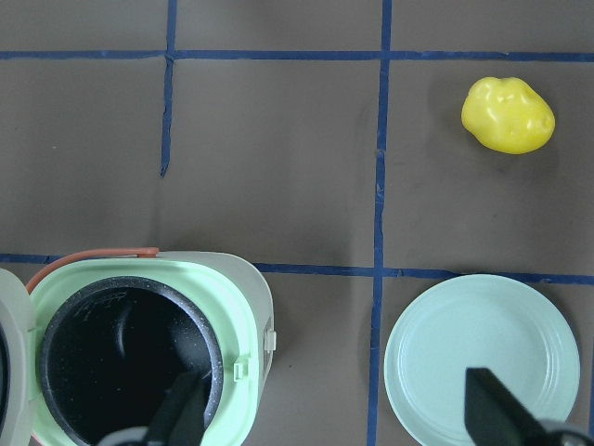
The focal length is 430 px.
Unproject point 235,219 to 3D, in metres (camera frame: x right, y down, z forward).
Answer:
(-0.077, 0.000, 0.489)

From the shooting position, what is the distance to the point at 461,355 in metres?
0.47

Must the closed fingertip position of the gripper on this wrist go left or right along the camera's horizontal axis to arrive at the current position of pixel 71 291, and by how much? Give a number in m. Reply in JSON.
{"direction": "left", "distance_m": 0.197}

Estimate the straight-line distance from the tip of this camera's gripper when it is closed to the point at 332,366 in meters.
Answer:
0.34

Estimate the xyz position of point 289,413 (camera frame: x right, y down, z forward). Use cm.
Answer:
(-1.5, 21.8, 48.6)

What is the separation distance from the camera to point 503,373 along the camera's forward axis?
46.4 cm

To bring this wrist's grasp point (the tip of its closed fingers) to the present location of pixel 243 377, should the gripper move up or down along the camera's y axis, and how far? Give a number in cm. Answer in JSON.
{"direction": "down", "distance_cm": 6.1}

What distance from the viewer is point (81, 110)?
1.642ft

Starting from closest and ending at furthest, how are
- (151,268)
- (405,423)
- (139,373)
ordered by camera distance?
(151,268) → (139,373) → (405,423)

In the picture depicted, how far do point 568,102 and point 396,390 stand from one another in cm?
36.4

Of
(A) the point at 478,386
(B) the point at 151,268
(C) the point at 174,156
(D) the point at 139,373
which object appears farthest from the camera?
(C) the point at 174,156

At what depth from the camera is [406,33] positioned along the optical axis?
47.6cm

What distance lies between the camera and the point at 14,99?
1.659ft

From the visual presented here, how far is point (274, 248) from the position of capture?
48.7 cm

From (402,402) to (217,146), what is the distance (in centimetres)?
35.0

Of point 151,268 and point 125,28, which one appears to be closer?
point 151,268

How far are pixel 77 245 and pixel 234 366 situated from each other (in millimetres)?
287

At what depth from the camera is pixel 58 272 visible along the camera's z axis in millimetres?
340

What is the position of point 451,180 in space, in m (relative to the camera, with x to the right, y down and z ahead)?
(0.164, -0.043, 0.473)

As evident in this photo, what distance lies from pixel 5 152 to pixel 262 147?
0.31 metres

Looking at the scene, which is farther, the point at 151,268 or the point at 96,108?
the point at 96,108

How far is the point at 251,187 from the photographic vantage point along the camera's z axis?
488mm

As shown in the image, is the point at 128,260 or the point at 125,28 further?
the point at 125,28

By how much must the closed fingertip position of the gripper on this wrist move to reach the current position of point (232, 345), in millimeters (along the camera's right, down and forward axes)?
(-66, 38, 176)

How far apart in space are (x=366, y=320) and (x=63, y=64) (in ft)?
1.51

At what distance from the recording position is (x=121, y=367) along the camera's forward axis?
16.36 inches

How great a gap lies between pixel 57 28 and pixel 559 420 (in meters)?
0.71
